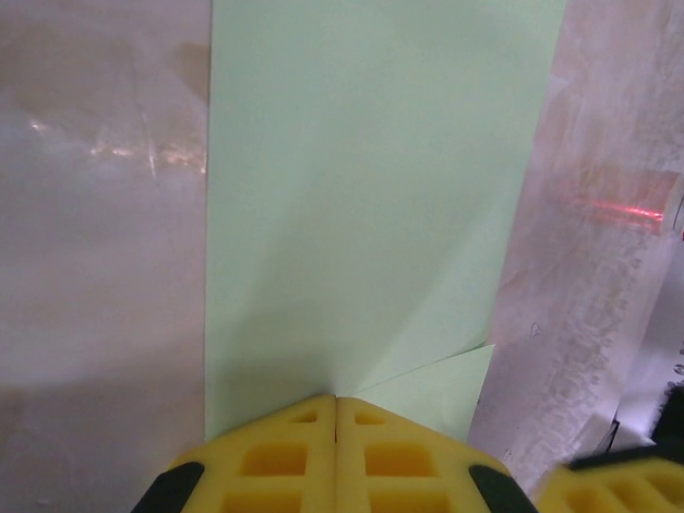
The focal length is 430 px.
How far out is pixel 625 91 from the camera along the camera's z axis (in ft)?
0.61

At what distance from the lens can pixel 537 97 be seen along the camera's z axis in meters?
0.12

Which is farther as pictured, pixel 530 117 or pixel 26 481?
pixel 530 117

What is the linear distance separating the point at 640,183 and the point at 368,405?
26.3 cm

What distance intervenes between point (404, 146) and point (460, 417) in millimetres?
108

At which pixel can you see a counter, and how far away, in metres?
(88,270), 0.051 metres

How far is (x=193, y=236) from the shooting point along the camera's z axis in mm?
60

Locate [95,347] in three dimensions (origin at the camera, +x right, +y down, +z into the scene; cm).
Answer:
(-3.2, 1.2, 5.4)

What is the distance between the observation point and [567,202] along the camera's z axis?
0.566 ft

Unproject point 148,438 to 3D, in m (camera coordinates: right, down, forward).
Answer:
(-0.029, 0.027, 0.063)

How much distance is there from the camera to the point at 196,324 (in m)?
0.06

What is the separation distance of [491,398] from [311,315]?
122 mm

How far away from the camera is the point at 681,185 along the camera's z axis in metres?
0.39

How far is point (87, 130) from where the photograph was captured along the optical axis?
0.05m

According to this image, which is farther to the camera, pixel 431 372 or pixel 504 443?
pixel 504 443

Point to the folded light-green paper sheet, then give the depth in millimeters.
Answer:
(361, 193), 82 millimeters

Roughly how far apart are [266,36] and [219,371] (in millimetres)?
51

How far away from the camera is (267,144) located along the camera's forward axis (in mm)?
64

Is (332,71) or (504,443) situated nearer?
(332,71)
